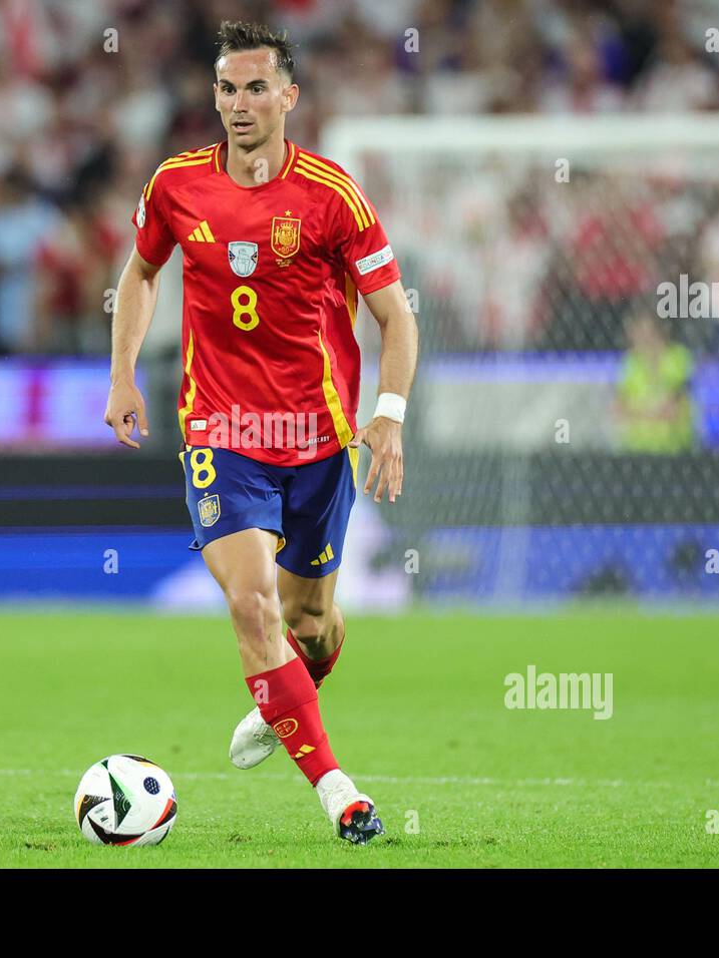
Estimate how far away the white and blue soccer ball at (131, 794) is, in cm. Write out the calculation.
Opposite edges: (73, 800), (176, 800)
Physical size ≈ 31.2 cm
Apparent size = 176 − 73 = 103 px
Focal length ≈ 1990 px
Distance from the camera = focal length × physical size ÷ apparent size = 1990 × 31.2 ÷ 103 = 602.8 cm
